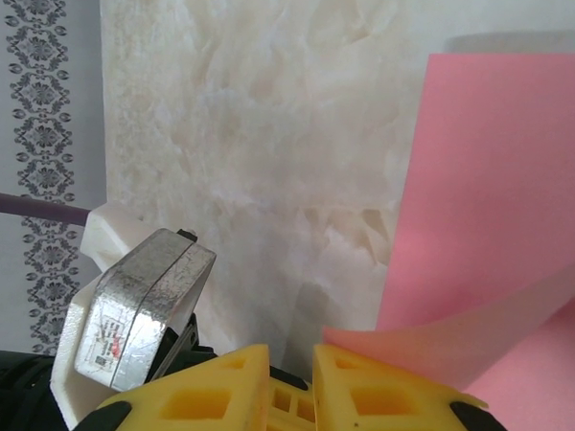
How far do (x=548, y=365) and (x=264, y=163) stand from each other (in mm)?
145

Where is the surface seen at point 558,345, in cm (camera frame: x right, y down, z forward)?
(7.0, 3.4, 9.5)

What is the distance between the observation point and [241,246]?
224mm

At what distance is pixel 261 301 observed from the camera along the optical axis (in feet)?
0.688

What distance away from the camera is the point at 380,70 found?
13.4 cm

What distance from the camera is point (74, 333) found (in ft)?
0.367

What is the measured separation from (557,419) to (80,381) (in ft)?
0.477

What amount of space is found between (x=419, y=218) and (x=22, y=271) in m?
0.607

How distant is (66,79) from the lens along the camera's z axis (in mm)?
526

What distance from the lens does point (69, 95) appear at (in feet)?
1.741

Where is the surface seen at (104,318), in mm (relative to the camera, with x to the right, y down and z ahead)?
(-51, 29, 104)

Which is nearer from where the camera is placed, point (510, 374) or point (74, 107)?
point (510, 374)

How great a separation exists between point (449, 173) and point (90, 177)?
0.566 meters

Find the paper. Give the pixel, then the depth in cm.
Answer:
(500, 177), 10.3 cm

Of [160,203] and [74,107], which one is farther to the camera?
[74,107]

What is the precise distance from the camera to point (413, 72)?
12.3 cm

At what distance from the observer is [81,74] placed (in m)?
0.532

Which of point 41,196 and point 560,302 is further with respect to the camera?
point 41,196
